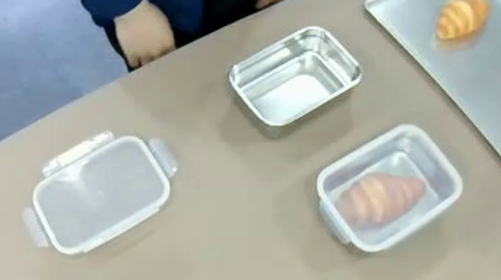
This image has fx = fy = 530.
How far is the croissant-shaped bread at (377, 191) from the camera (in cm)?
76.9
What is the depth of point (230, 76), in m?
0.77
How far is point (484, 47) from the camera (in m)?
0.86
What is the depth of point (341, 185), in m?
0.74
